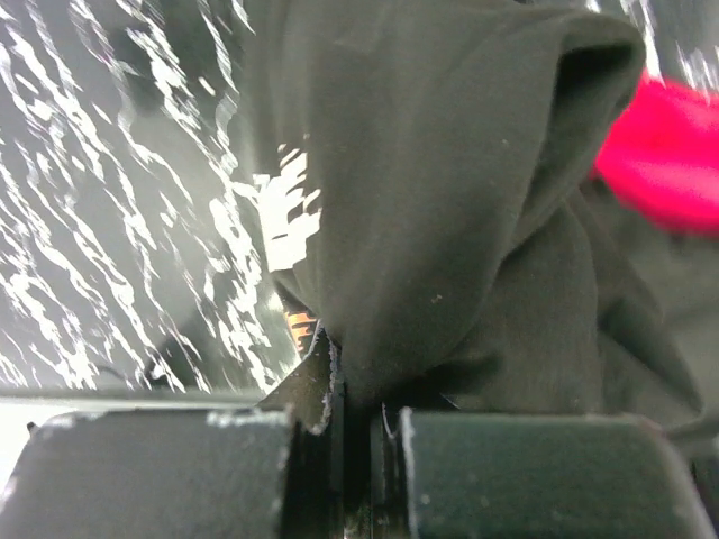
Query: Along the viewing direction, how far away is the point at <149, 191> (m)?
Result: About 0.372 metres
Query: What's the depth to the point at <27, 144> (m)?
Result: About 0.383 metres
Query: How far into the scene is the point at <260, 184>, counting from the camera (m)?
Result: About 0.341 metres
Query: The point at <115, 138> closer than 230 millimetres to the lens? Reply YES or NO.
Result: NO
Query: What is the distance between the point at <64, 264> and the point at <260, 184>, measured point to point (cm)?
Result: About 25.7 centimetres
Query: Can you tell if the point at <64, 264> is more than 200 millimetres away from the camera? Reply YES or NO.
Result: YES
